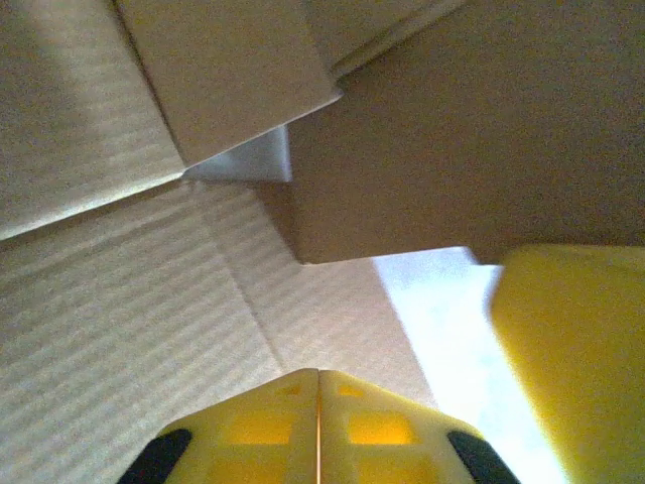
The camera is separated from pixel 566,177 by 6.7cm.
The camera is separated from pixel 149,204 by 9.9cm.
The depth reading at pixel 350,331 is 12.8cm.
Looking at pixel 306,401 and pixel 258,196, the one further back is pixel 258,196.
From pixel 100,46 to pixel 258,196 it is 5.4cm.
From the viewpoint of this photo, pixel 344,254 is 11.0cm away.
